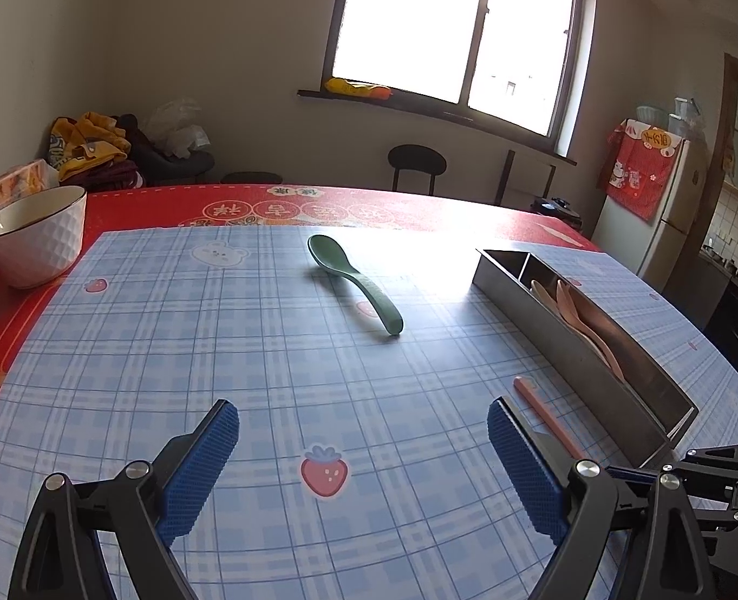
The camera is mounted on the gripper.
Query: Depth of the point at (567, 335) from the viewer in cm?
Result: 24.3 cm
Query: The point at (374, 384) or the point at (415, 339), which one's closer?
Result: the point at (374, 384)
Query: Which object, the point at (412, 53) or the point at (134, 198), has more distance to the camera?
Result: the point at (412, 53)
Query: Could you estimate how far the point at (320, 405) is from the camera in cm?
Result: 19.3 cm
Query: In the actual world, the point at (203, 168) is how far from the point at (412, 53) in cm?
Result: 103.6 cm
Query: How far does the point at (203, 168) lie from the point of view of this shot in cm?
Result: 92.3 cm
